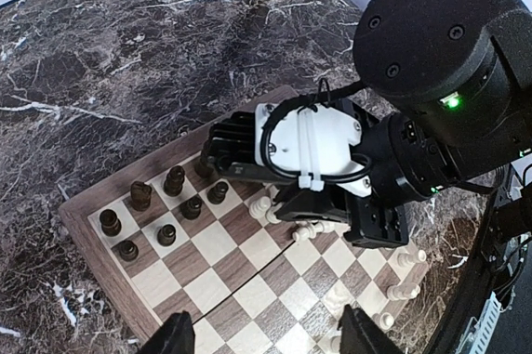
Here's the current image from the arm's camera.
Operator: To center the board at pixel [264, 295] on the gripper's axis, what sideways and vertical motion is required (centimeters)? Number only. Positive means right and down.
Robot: [0.1, 12.8]
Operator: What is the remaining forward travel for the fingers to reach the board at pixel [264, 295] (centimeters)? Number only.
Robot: 12.6
